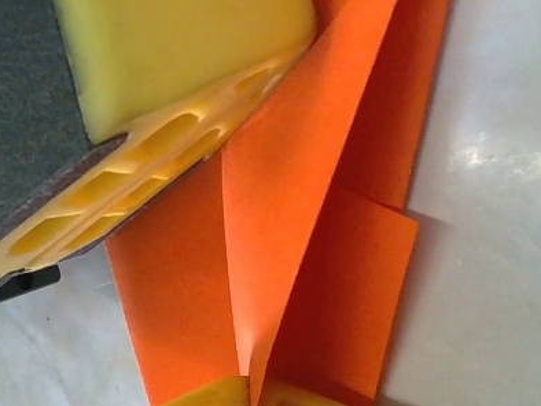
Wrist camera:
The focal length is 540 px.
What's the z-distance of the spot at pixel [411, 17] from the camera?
7.7 centimeters
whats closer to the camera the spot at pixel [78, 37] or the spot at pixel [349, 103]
the spot at pixel [78, 37]
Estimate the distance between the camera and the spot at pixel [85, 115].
5.9 centimeters
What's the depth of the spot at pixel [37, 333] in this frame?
16.2 centimeters
